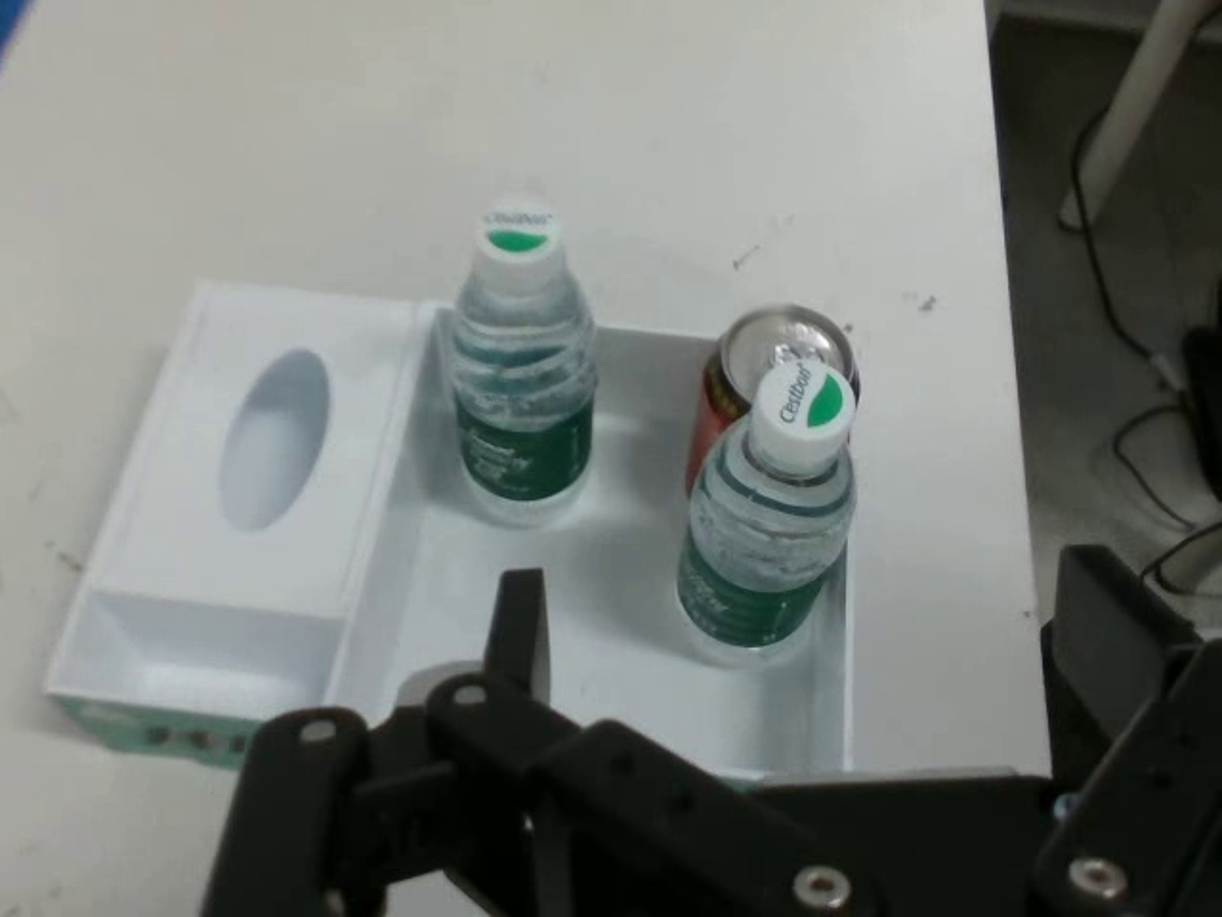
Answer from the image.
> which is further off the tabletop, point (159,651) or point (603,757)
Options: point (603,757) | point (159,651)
point (603,757)
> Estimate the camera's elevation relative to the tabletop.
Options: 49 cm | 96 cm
49 cm
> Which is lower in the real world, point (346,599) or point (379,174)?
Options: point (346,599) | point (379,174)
point (379,174)
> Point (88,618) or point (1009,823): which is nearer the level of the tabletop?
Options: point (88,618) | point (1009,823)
point (88,618)
